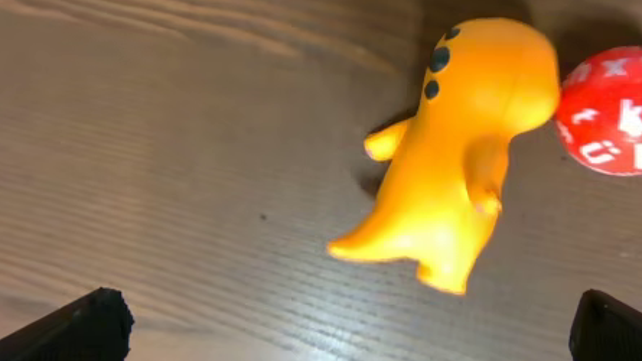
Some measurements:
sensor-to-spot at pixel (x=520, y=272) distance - 0.273 m
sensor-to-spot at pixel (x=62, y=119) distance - 0.317 m
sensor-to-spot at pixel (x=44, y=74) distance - 0.318 m
